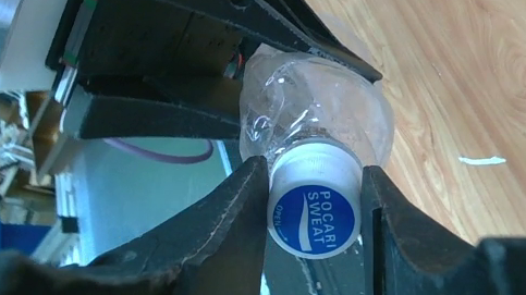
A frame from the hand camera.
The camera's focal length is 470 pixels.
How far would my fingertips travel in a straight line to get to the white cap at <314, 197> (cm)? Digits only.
1.4
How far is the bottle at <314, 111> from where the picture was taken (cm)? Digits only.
17.0
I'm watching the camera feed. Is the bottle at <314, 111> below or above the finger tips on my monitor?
above
